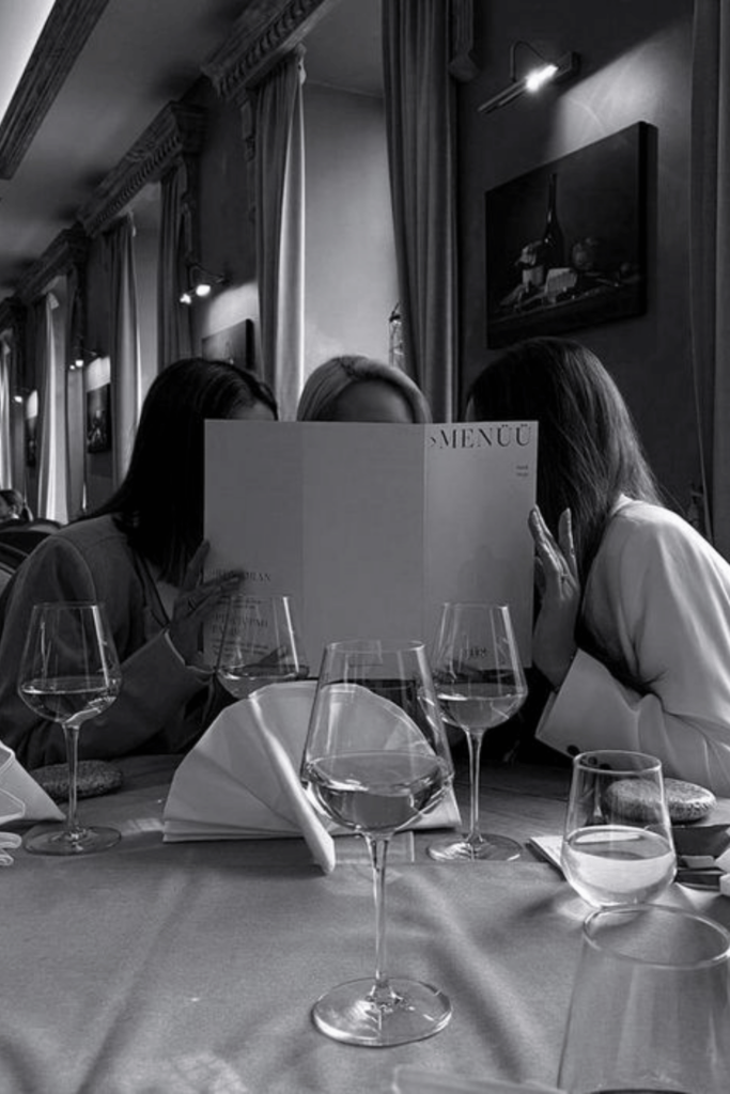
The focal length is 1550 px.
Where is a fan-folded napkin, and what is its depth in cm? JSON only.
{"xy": [258, 777], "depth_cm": 129.7}
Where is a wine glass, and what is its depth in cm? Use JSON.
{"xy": [376, 801], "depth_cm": 102.6}
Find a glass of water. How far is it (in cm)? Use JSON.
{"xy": [618, 829], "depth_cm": 110.1}
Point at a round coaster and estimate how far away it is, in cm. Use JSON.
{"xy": [677, 800], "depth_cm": 134.0}
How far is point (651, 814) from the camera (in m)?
1.091
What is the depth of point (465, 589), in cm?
153.1
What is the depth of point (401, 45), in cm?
393.5
